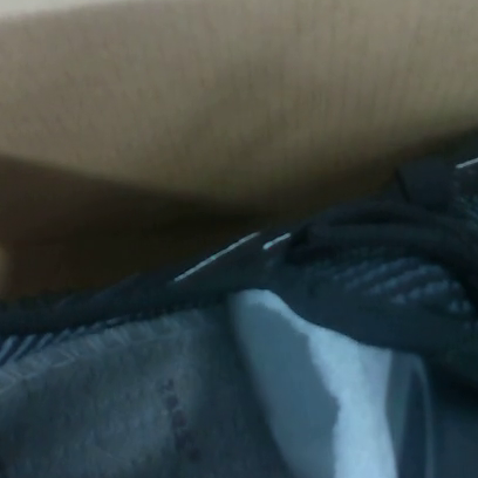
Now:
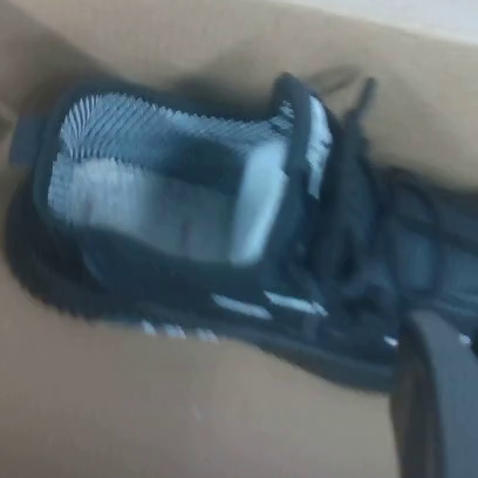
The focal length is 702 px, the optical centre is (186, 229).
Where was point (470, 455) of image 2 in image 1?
on the gripper
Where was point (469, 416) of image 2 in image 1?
on the gripper
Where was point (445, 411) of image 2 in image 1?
on the gripper
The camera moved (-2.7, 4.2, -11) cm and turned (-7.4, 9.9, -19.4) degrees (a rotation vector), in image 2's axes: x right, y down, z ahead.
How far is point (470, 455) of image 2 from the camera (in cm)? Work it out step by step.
In image 1: it moves with the camera, so can't triangulate
Depth by eye ≈ 5.8 cm
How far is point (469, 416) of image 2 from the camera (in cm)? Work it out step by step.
In image 1: it moves with the camera, so can't triangulate
Depth by eye ≈ 7.2 cm
